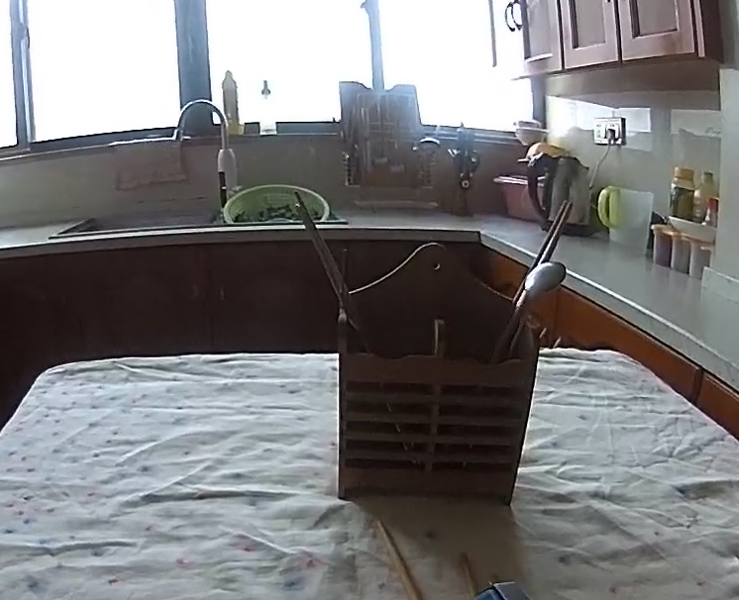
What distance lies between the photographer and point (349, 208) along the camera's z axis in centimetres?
194.6

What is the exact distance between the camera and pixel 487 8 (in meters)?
2.029

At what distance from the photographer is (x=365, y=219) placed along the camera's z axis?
1.702 m

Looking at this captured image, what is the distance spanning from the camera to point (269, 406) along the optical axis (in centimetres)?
60.2

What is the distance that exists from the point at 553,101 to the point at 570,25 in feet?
2.469

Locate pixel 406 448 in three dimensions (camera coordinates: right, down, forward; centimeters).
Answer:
(2.9, 10.8, 44.7)

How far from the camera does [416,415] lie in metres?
0.441

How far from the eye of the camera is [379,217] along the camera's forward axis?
5.836 ft

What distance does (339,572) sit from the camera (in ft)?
1.176

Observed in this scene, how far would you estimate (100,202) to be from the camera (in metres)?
1.941

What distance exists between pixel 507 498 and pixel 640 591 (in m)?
0.137

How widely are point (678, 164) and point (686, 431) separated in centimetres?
118.9

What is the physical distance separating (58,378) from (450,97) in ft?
6.431

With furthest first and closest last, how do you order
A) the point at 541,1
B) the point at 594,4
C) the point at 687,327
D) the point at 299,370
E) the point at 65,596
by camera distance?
the point at 541,1 → the point at 594,4 → the point at 687,327 → the point at 299,370 → the point at 65,596

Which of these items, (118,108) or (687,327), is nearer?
(687,327)

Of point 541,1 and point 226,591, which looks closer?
point 226,591

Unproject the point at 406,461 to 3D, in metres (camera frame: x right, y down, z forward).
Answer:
(0.030, 0.120, 0.453)

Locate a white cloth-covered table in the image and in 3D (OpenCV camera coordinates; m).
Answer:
(145, 556), at (-0.144, 0.168, 0.357)
